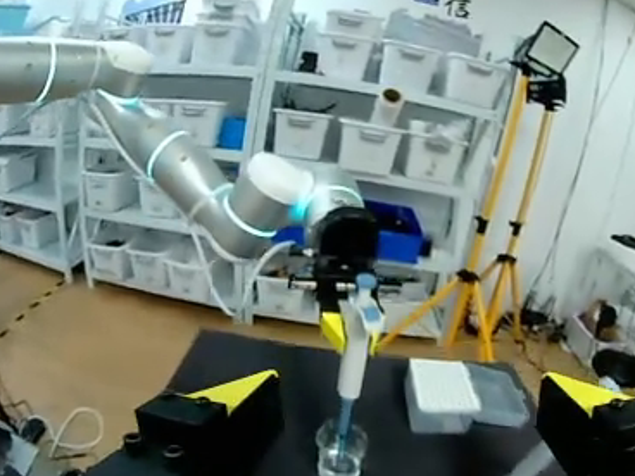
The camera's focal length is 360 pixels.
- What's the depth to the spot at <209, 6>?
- Roughly 1589mm.
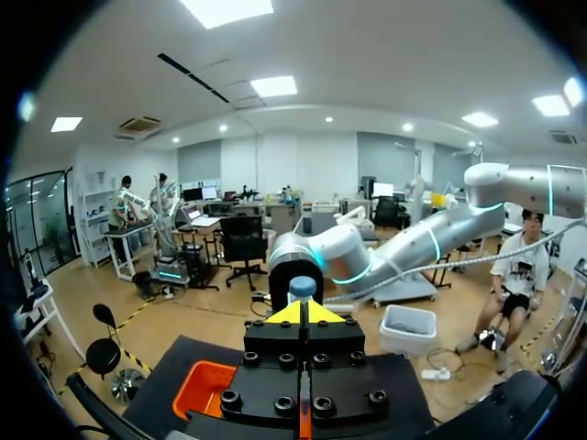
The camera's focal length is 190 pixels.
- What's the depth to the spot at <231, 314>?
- Roughly 1660mm.
